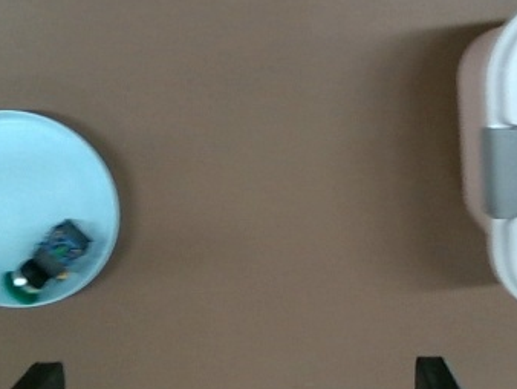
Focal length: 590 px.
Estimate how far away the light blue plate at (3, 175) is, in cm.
55.0
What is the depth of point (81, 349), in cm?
58.1
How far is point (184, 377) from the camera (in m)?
0.592
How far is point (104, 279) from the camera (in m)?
0.570
